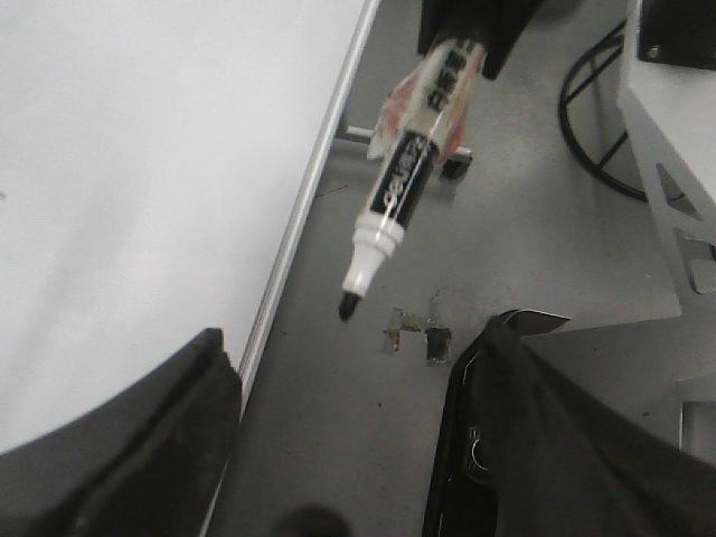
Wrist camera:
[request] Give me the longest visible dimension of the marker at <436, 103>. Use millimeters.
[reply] 95
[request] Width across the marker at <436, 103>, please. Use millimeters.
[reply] 14
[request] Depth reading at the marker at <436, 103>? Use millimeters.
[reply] 171
